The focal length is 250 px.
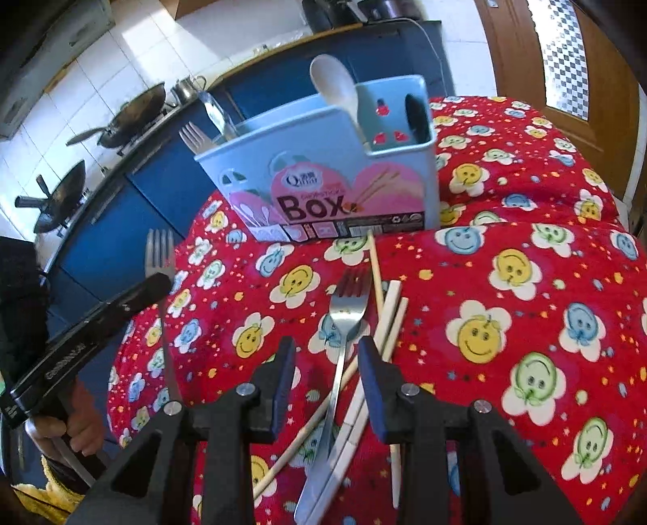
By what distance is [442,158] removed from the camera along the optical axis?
0.21 metres

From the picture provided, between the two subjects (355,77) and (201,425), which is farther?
(355,77)

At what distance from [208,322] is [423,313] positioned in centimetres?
18.7

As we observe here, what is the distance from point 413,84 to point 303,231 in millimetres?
153

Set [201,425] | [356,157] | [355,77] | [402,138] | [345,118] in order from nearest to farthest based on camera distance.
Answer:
[201,425], [345,118], [356,157], [402,138], [355,77]

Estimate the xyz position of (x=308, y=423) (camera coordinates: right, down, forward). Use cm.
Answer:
(-0.9, 8.2, 12.5)

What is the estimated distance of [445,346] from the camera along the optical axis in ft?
0.40

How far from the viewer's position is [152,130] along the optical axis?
462mm

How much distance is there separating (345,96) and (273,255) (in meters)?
0.15

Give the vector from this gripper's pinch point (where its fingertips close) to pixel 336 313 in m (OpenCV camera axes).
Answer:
(0.006, -0.016, 0.022)

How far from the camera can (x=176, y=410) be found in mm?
63

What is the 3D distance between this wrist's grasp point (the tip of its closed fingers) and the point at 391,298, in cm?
4.8

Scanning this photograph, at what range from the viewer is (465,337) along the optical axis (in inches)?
4.68

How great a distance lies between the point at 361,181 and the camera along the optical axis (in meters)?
0.16

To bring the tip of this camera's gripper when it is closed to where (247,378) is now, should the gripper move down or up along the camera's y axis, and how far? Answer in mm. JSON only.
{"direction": "down", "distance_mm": 34}

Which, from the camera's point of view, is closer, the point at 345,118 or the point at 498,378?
the point at 498,378

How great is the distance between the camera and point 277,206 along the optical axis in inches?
7.55

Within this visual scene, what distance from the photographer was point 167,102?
0.72m

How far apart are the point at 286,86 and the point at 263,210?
0.70m

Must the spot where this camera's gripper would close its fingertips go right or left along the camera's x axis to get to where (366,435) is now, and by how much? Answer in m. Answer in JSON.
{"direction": "right", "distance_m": 0.021}

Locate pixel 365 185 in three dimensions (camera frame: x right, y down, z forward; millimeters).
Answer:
(28, -65, 159)

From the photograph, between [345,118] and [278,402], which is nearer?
[278,402]

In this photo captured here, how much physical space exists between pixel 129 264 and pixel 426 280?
830 millimetres

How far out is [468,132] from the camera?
0.735ft

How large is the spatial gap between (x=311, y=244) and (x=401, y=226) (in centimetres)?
7.8

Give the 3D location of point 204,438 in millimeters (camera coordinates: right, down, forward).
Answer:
(-40, 52, 63)

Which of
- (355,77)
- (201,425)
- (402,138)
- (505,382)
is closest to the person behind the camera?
(201,425)
